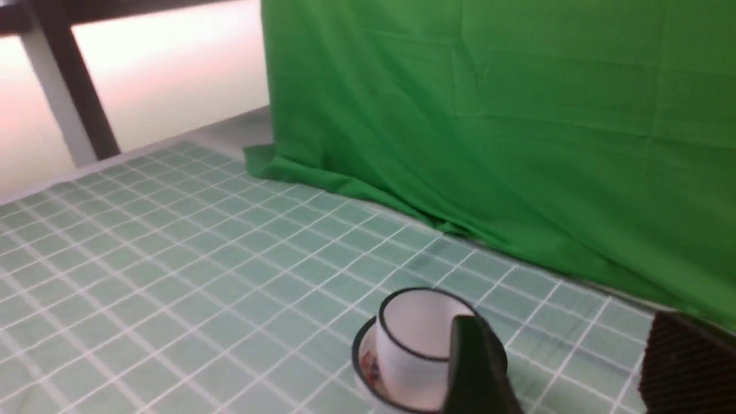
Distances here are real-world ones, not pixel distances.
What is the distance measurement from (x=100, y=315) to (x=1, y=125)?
0.83m

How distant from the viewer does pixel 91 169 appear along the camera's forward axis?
2.592 ft

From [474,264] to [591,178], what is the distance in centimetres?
14.7

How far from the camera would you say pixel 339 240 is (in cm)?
60.9

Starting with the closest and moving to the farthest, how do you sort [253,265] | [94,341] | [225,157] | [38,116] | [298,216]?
[94,341], [253,265], [298,216], [225,157], [38,116]

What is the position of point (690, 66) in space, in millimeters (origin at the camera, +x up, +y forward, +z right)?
(118, 411, 245)

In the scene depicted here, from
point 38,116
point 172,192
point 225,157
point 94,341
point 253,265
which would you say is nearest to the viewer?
point 94,341

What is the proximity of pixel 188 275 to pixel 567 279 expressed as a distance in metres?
0.40

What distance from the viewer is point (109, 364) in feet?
1.48

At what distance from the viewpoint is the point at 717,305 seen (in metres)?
0.46

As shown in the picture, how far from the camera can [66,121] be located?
43.20 inches

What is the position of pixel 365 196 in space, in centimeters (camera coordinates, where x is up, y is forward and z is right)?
(2.6, 68.0, -1.7)

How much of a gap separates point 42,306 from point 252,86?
1186mm

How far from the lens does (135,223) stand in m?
0.65

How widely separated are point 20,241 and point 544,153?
60.5cm

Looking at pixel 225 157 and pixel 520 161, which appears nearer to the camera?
pixel 520 161

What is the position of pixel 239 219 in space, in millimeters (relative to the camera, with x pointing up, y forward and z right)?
(-4, 654, -174)

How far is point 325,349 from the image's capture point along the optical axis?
462 millimetres

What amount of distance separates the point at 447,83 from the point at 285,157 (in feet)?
0.94

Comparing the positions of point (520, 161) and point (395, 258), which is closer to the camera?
point (520, 161)

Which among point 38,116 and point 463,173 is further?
point 38,116

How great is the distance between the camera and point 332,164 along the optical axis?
718 millimetres

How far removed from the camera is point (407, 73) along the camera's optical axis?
57.9 cm
